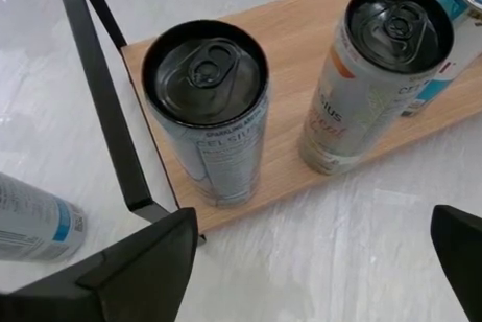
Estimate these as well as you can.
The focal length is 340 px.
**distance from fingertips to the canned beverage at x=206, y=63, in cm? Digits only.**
8.9

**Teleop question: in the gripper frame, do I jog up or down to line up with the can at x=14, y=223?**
down

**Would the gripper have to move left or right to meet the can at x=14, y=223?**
left

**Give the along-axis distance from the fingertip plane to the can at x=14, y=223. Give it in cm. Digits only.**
9.3

